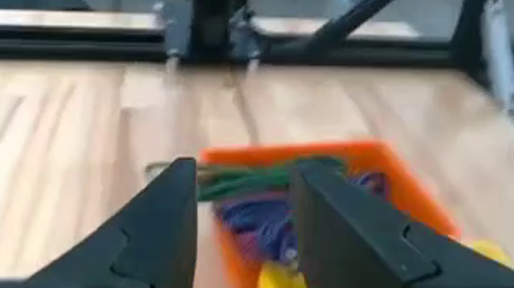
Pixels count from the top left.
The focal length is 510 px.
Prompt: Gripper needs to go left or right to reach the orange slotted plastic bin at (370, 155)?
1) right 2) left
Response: 1) right

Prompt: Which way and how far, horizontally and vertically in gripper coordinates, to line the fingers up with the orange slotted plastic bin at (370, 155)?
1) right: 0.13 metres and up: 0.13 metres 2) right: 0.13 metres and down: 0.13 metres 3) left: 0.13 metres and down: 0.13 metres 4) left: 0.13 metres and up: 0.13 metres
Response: 2) right: 0.13 metres and down: 0.13 metres

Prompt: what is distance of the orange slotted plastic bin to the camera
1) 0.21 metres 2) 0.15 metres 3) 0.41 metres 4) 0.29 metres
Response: 3) 0.41 metres

